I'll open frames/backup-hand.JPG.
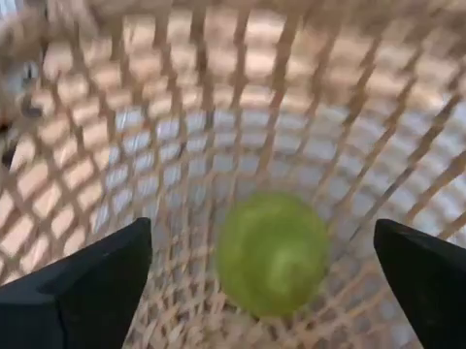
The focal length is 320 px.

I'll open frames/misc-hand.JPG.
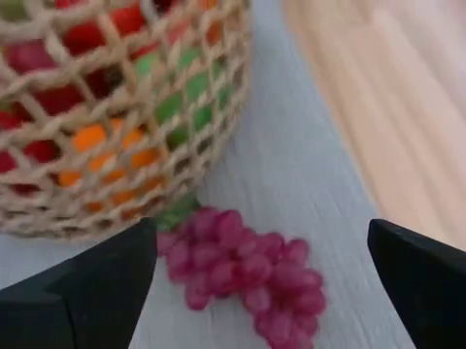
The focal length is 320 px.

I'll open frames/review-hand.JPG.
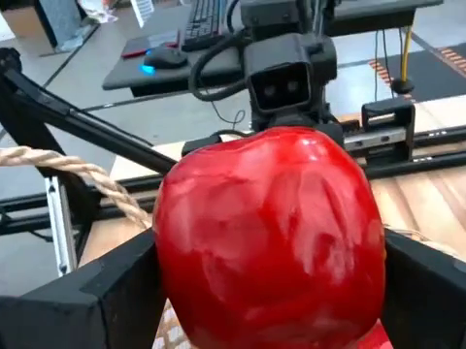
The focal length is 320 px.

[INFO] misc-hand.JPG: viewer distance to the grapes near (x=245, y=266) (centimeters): 18.2
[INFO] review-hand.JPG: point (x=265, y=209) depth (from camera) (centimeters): 7.4
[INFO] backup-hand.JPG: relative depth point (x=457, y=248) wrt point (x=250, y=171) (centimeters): -19.8
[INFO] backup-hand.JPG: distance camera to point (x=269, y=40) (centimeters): 17.6
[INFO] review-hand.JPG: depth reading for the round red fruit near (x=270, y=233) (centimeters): 7.3
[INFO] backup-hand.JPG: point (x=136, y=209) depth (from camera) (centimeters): 27.0
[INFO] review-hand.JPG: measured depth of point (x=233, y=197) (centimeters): 7.6
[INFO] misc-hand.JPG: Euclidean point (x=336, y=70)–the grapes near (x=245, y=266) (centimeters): 21.8
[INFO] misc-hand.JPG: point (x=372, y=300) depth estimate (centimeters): 20.8
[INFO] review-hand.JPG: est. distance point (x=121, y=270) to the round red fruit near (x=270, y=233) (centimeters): 3.4
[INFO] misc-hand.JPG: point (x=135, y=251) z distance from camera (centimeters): 8.5
